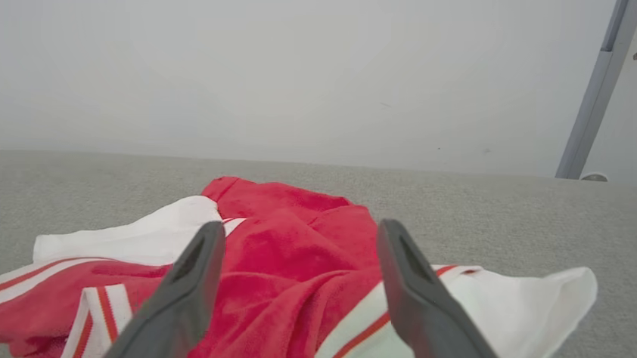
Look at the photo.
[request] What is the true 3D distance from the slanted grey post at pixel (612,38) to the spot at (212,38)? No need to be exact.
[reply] About 20 inches.
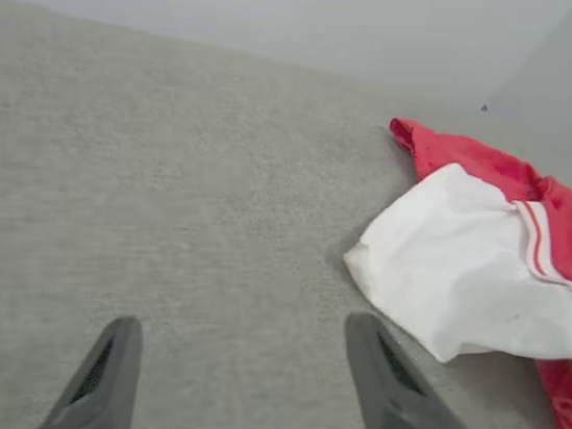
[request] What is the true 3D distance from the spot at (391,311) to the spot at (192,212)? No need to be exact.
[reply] About 4 inches.
